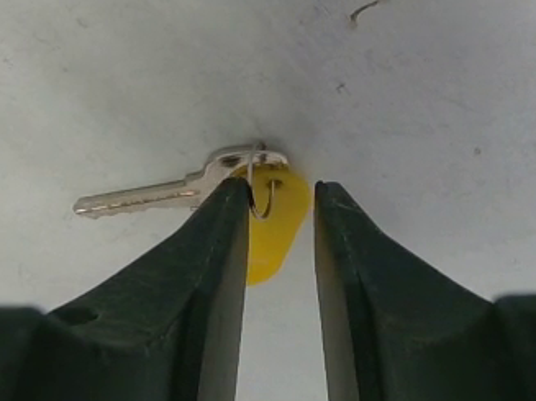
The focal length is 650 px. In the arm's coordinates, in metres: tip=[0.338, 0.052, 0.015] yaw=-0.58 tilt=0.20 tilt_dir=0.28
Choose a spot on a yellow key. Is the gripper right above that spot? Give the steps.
Yellow key: pixel (286, 208)
Where the gripper would land: (275, 170)
Gap right in the picture ~ 0.002 m
Gap up in the picture ~ -0.016 m
Picture right, in the arm's axes = (cos(yaw), sin(yaw)) = (cos(-0.58), sin(-0.58)) = (0.836, -0.548)
Picture up, in the arm's axes = (-sin(yaw), cos(yaw)) = (0.548, 0.836)
Move = gap right * picture right + gap up * picture up = 0.002 * (0.836, -0.548) + (-0.016) * (0.548, 0.836) = (-0.007, -0.014) m
New position = tip + move = (0.338, 0.052) + (-0.007, -0.014) = (0.331, 0.038) m
Length of the move = sqrt((-0.007)**2 + (-0.014)**2) = 0.016 m
Lined up (within 0.02 m)? 0.016 < 0.02, so yes
